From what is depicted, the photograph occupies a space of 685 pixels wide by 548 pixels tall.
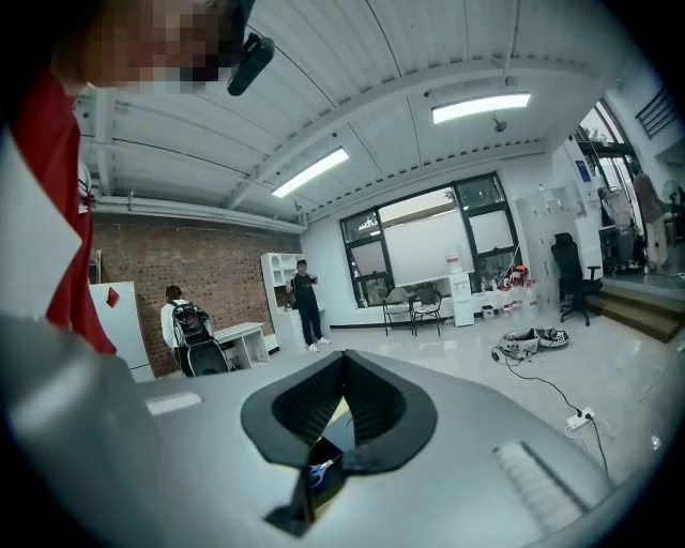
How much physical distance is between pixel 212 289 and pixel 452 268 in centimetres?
376.9

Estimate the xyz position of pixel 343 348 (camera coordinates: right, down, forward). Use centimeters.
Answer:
(-2.9, 128.8, 256.8)

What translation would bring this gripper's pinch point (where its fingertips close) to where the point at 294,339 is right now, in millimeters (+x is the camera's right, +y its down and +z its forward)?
(-862, 1134, 2527)

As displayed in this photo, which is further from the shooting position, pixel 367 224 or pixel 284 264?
pixel 367 224

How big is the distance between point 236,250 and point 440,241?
3.80m

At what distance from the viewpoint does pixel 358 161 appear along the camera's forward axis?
2.20m

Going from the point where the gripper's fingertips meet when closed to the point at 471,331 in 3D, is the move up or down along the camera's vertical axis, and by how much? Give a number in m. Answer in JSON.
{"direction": "down", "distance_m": 0.814}

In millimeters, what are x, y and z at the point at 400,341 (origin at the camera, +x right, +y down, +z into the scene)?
(867, 1086, 2315)

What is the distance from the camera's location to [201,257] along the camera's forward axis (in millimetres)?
2023

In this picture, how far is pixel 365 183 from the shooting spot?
291.3cm

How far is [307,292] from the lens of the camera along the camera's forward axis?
8.958 ft

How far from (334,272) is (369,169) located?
7.410 ft

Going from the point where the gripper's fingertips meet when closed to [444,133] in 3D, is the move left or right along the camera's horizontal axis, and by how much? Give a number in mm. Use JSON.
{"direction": "right", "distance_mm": 1411}

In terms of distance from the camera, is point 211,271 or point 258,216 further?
point 258,216

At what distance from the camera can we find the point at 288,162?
1905 mm

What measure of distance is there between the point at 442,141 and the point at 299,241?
3651 millimetres

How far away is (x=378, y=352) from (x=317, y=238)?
2.87 metres

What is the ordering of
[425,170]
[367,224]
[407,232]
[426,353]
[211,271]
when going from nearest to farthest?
[426,353] < [211,271] < [425,170] < [407,232] < [367,224]

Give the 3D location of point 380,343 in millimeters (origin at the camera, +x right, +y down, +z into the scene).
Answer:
(576, 1150, 2454)

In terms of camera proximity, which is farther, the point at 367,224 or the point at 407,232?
the point at 367,224

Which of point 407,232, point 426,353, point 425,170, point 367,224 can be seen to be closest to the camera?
point 426,353

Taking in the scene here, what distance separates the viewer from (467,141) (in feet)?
5.76

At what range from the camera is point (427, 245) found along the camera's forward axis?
9.683 ft

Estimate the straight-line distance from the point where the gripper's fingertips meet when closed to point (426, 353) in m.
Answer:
2.21

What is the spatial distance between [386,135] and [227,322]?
359.0 centimetres

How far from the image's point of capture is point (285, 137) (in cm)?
148.3

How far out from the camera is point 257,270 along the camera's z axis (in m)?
2.89
